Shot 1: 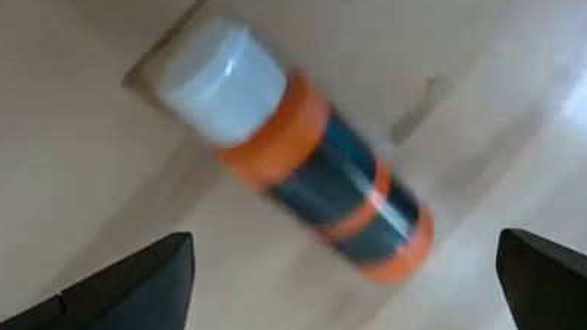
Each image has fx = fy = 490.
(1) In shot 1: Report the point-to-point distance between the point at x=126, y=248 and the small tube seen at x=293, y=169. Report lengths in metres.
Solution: I get 0.065 m.
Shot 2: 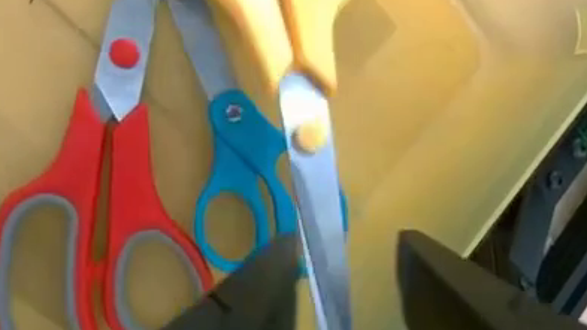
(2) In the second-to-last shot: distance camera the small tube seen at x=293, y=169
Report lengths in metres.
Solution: 0.131 m, roughly.
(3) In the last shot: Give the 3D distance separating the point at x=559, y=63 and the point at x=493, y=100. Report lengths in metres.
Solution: Approximately 0.035 m.
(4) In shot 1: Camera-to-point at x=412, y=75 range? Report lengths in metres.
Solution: Estimated at 0.169 m.
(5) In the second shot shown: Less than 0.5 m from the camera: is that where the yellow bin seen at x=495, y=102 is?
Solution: Yes
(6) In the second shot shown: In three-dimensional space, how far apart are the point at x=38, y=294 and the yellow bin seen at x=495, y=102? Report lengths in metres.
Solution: 0.204 m or so.
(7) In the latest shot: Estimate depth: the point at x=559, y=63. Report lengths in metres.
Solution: Approximately 0.192 m.
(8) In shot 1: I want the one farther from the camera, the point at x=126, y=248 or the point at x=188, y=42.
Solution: The point at x=126, y=248 is deeper.
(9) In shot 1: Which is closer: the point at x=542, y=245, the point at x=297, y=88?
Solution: the point at x=542, y=245
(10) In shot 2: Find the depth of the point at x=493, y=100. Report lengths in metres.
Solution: Its depth is about 0.222 m.
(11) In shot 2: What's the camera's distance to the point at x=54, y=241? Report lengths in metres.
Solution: Around 0.174 m.
